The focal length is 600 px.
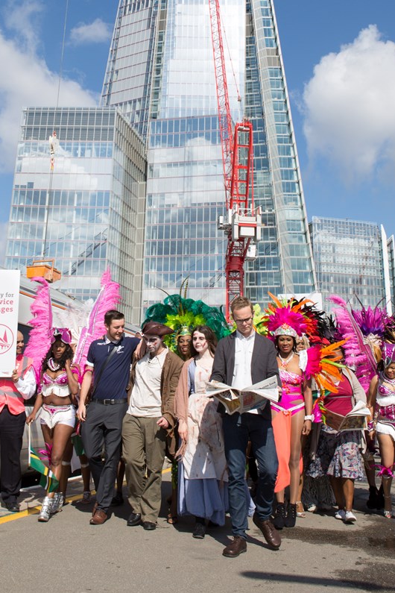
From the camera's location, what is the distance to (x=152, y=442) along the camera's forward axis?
5837 mm

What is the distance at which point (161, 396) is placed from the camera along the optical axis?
5963 mm

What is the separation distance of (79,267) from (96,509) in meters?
73.7

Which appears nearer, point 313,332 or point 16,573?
point 16,573

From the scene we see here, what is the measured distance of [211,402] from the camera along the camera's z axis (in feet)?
18.6

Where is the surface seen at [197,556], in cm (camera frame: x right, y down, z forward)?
(0, 197, 466)

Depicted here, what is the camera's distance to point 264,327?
8.30m

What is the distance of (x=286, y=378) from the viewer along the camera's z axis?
6.16 metres

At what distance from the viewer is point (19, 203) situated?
7927cm

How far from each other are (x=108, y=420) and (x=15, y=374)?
3.81 feet

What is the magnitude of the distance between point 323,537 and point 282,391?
130 cm

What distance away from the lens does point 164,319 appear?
732 centimetres

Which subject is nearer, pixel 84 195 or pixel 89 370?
pixel 89 370

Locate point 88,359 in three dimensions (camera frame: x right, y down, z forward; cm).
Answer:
(-111, 63, 614)

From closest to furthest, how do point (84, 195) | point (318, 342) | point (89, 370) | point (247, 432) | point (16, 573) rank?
point (16, 573), point (247, 432), point (89, 370), point (318, 342), point (84, 195)

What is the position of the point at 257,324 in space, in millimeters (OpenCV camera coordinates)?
(815, 374, 8248)

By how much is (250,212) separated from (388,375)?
6859 cm

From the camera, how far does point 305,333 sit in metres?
7.22

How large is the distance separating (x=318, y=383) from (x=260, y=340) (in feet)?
5.80

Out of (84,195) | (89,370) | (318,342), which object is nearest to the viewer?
(89,370)

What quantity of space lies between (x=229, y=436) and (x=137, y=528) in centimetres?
136

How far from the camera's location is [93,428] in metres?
5.92

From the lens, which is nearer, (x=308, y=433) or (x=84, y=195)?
(x=308, y=433)
